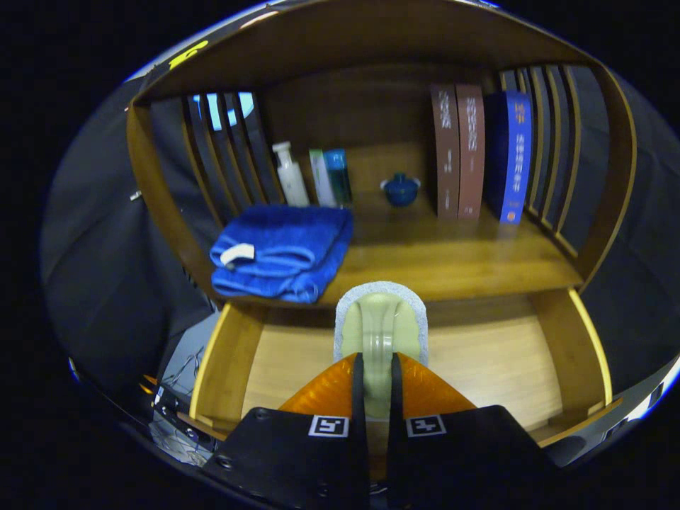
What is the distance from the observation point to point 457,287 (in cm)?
23.7

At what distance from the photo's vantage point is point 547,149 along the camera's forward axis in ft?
0.732

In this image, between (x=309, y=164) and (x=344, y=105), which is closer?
(x=344, y=105)

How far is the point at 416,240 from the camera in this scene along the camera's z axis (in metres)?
0.329

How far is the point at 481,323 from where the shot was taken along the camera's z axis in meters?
0.301

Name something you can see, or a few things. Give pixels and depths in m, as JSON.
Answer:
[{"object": "white bottle", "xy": [290, 173], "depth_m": 0.408}, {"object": "folded blue towel", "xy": [282, 251], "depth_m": 0.276}, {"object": "small blue lidded cup", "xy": [400, 190], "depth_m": 0.386}, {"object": "wooden drawer", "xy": [225, 361], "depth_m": 0.281}]

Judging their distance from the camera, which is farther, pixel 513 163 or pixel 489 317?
pixel 489 317

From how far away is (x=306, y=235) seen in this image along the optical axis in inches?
11.54

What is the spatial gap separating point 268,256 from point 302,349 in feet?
0.614

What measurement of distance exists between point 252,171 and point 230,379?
0.428 metres

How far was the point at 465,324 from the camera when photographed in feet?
1.016

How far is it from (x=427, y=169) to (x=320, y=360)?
1.581 ft

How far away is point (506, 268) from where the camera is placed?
0.238 m

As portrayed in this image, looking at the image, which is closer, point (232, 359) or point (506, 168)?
point (506, 168)

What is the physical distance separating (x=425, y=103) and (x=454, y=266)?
15.25 inches

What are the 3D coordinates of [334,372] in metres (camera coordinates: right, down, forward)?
(-0.005, 0.069, 0.106)

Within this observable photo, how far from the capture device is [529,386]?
187mm

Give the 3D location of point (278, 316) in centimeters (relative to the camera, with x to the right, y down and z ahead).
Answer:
(-12.0, 13.2, 41.7)
